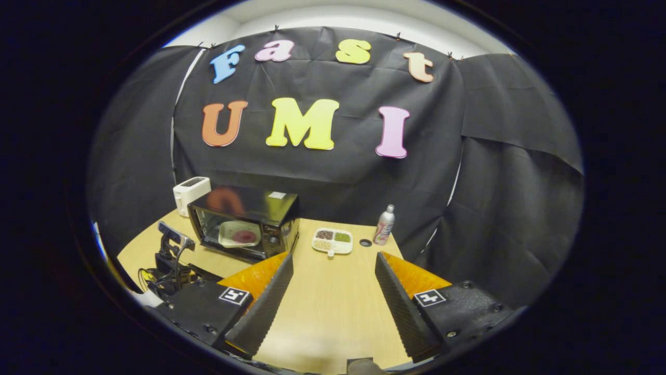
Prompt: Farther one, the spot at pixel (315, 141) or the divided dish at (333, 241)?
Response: the spot at pixel (315, 141)

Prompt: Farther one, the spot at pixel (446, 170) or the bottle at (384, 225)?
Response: the spot at pixel (446, 170)

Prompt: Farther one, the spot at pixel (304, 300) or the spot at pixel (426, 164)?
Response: the spot at pixel (426, 164)

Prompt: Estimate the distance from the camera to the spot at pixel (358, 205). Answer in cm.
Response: 84.6 centimetres

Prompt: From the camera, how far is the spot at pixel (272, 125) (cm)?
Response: 72.9 centimetres

